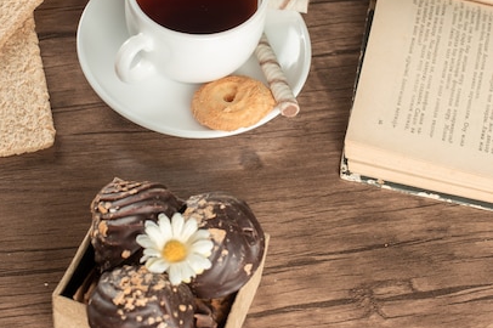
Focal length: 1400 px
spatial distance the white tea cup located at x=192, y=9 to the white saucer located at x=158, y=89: 0.06 m
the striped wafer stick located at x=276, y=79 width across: 0.01 m
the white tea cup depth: 0.89 m
